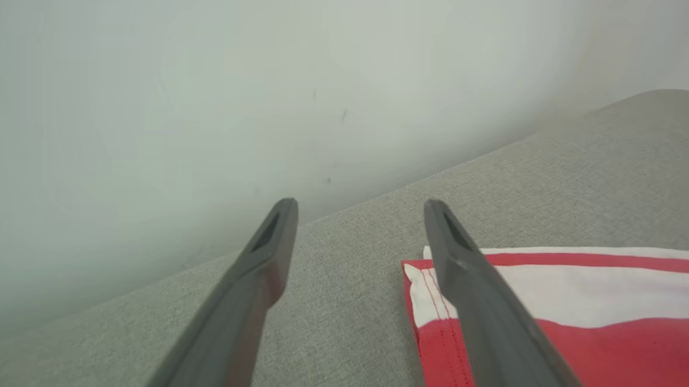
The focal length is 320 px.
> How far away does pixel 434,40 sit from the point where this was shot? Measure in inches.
14.6 in
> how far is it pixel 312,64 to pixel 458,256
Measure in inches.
11.3 in
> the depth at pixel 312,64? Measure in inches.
12.6 in
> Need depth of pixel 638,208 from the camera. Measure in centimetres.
25.0 cm
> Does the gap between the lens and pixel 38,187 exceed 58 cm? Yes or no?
no
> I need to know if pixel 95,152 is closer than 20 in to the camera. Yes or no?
yes
